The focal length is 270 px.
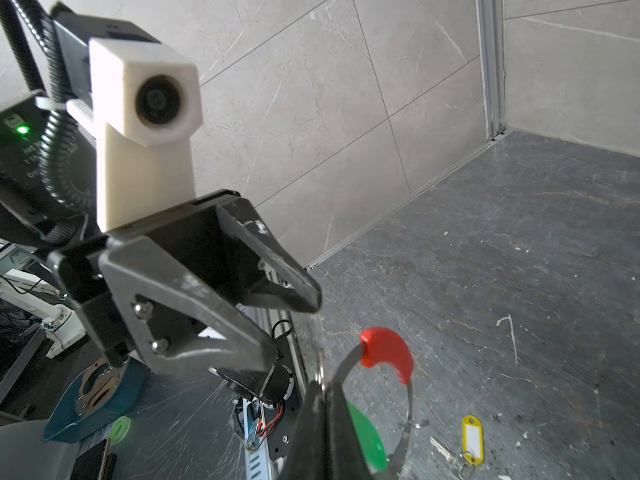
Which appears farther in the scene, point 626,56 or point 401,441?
point 626,56

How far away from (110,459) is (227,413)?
282mm

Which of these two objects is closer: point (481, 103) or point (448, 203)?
point (448, 203)

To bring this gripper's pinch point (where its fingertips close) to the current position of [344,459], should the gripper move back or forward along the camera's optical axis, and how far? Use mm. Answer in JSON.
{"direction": "back", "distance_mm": 34}

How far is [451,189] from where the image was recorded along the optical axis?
64.1 centimetres

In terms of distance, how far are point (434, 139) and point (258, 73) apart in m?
0.47

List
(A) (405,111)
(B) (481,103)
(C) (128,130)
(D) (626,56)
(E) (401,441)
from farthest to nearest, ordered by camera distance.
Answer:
(B) (481,103), (A) (405,111), (D) (626,56), (E) (401,441), (C) (128,130)

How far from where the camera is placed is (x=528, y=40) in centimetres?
56.7

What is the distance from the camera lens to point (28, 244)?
0.631 ft

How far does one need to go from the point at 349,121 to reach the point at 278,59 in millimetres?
194

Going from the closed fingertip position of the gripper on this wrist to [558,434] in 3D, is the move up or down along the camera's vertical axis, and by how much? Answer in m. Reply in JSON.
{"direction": "down", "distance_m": 0.154}

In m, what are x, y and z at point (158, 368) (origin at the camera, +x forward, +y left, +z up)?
(0.142, 0.084, -0.062)

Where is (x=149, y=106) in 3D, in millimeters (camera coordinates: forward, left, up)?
(116, 72, 53)

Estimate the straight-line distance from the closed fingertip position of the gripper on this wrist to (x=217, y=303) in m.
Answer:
0.06

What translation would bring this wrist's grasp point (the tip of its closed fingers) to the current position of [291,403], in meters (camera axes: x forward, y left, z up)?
(0.373, 0.050, -0.214)

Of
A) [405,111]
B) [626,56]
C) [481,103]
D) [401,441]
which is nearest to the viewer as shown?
[401,441]

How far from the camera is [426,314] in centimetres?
46.2

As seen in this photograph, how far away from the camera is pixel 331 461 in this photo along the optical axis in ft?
0.20

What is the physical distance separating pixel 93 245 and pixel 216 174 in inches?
19.84

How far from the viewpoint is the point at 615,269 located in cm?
37.3

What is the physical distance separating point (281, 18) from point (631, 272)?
680 millimetres

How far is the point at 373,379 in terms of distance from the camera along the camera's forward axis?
433mm

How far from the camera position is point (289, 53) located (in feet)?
1.76

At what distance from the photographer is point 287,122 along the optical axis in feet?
1.96

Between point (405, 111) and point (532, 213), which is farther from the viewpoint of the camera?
point (405, 111)

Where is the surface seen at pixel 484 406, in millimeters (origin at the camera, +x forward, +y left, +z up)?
(343, -214, -203)

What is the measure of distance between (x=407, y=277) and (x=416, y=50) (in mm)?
480
